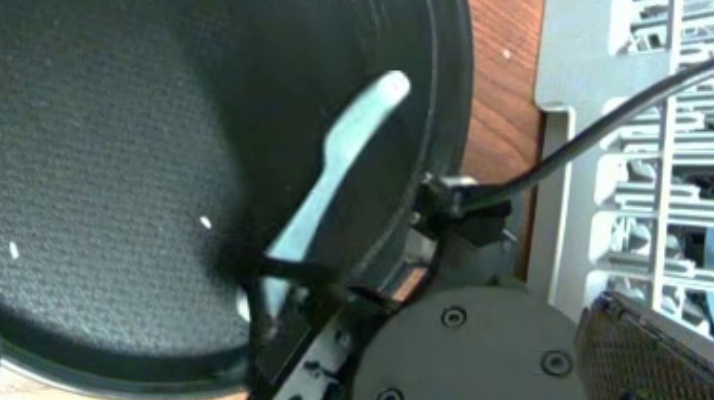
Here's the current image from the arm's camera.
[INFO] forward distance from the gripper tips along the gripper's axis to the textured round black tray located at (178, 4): 23.9 cm.
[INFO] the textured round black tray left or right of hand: Left.
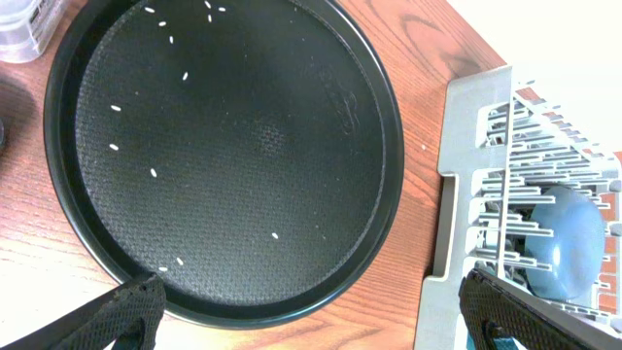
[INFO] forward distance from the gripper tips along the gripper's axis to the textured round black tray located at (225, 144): 21.2 cm.
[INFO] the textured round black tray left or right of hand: Left.
